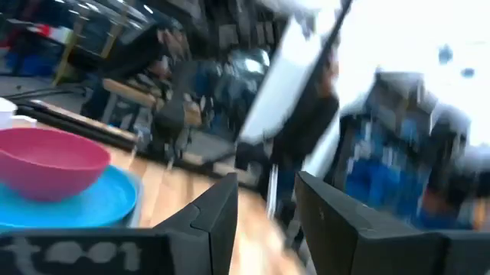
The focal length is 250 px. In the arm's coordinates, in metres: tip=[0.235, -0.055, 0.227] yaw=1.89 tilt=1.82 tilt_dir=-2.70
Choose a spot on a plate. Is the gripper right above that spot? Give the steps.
Plate: pixel (102, 205)
Spot straight below the gripper: below the picture
Gap right in the picture: about -0.184 m
Gap up in the picture: about 0.304 m
Picture right, in the arm's axes = (cos(yaw), sin(yaw)) = (cos(1.89), sin(1.89)) = (-0.314, 0.949)
Picture up, in the arm's axes = (-sin(yaw), cos(yaw)) = (-0.949, -0.314)
Move = gap right * picture right + gap up * picture up = -0.184 * (-0.314, 0.949) + 0.304 * (-0.949, -0.314) = (-0.231, -0.270) m
Target = tip + move = (0.235, -0.055) + (-0.231, -0.270) = (0.004, -0.325) m
Distance to move = sqrt((-0.231)^2 + (-0.270)^2) = 0.355 m
Lined up (within 0.02 m)? 0.355 >= 0.02, so no
